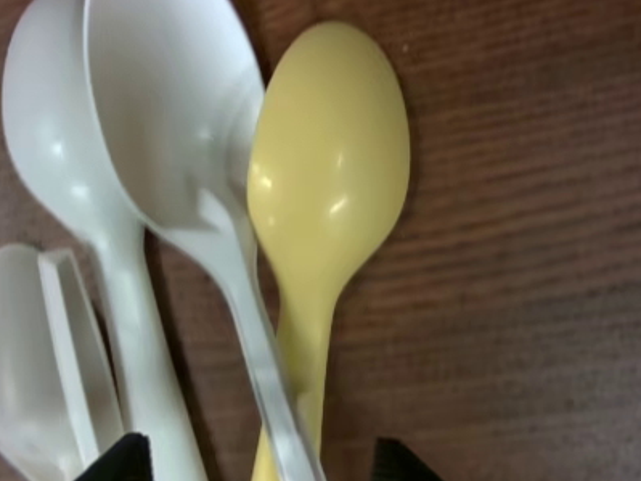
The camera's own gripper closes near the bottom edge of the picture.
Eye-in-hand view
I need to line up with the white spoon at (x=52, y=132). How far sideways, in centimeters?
4.4 cm left

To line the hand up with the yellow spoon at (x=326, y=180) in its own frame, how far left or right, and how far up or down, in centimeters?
1.3 cm right / 4.4 cm up

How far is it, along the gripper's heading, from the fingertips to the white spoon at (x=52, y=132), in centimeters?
3.8 cm

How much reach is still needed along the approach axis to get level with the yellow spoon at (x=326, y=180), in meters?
0.028 m

